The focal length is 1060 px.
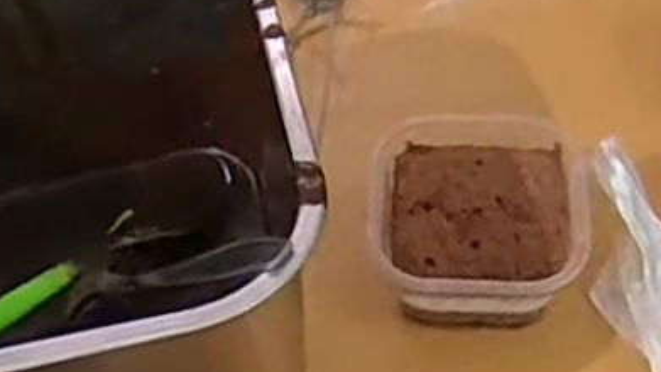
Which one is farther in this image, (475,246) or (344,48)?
(344,48)

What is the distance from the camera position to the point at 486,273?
369 millimetres

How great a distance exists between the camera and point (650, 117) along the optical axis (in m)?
0.458

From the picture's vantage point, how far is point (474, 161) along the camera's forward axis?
39.7 cm

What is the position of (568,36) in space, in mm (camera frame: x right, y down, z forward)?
(112, -70, 493)

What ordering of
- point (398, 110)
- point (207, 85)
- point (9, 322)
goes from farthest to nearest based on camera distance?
point (398, 110)
point (207, 85)
point (9, 322)

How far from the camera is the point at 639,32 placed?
489 mm

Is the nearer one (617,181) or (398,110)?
(617,181)

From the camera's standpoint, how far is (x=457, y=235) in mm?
378

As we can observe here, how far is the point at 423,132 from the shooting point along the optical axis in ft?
1.331

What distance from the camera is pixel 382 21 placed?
503mm

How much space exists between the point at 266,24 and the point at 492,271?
0.118 meters

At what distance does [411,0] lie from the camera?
514 mm

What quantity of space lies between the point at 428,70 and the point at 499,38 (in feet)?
0.135

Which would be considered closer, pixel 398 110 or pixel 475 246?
pixel 475 246

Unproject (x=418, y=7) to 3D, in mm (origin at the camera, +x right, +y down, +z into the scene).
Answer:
(42, -86, 510)

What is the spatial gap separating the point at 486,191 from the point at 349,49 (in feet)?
0.420

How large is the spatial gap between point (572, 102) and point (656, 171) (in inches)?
2.03

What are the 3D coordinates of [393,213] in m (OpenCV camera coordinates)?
(0.023, 0.010, 0.387)

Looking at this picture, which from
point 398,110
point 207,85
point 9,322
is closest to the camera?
point 9,322

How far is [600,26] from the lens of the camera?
49.4 centimetres

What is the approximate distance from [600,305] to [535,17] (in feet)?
0.534

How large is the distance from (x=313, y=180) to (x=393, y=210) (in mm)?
106
